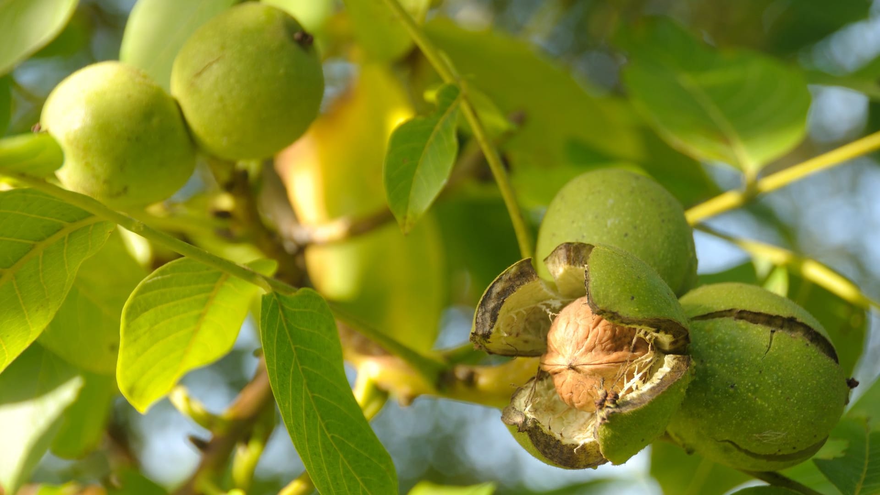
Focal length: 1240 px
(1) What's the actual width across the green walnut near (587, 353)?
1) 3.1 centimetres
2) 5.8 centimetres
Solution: 2) 5.8 centimetres
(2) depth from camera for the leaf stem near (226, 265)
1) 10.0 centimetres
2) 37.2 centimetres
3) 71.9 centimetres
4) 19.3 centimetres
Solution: 2) 37.2 centimetres
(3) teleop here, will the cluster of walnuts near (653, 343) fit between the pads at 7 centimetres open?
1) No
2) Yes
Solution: 1) No
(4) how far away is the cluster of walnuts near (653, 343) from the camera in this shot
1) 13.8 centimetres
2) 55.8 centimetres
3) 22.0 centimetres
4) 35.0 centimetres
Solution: 4) 35.0 centimetres
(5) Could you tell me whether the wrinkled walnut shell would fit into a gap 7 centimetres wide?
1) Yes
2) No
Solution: 1) Yes
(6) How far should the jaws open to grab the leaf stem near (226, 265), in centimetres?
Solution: 0.3 centimetres
